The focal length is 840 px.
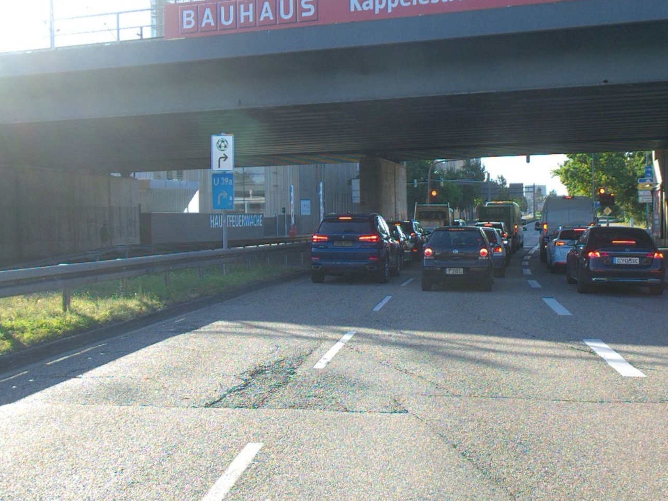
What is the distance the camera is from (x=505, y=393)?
771 cm

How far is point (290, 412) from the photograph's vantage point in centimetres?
688

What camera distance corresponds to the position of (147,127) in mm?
32100

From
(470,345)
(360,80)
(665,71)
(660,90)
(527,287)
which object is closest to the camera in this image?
(470,345)

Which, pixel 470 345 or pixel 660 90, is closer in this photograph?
pixel 470 345

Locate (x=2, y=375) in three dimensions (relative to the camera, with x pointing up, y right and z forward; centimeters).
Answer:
(-117, -326, 863)

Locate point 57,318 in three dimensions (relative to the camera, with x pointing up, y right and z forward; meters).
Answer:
(-0.85, -3.60, 11.38)

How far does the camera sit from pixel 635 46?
22.5 metres

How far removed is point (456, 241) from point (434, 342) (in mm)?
8329

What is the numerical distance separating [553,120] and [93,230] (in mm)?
33232

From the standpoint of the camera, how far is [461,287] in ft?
63.3

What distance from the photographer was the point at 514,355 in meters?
9.70

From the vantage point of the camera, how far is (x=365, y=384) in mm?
8056

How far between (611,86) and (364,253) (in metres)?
8.78

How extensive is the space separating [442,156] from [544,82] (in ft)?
87.6

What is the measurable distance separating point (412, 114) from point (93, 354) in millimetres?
20908

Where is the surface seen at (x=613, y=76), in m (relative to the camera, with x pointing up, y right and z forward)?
(4.58, 7.71, 22.80)

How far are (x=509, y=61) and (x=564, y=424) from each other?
18.8 m

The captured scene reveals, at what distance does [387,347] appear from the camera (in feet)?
34.1

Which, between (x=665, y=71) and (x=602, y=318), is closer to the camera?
(x=602, y=318)

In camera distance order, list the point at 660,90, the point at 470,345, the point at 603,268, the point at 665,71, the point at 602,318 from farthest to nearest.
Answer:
the point at 660,90 → the point at 665,71 → the point at 603,268 → the point at 602,318 → the point at 470,345

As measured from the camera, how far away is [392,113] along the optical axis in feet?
95.7

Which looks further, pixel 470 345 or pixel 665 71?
pixel 665 71
